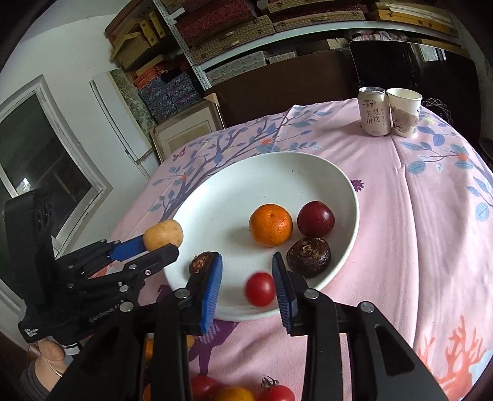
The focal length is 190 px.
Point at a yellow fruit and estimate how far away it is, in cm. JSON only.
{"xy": [166, 231], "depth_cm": 16.9}
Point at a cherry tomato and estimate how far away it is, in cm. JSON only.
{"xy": [259, 288], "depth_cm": 15.1}
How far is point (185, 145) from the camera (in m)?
0.68
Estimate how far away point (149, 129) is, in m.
1.33
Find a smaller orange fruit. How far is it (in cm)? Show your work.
Location: (271, 223)
Edge pixels: (255, 210), (286, 240)
Size in pixels = sqrt((286 - 255)^2 + (240 - 210)^2) = 43 px
Physical size: about 4.5 cm
Distance = focal length * physical size / size in pixels = 190 * 4.5 / 43 = 19.9 cm
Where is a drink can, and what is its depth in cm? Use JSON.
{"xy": [372, 99], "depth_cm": 23.7}
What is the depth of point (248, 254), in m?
0.22
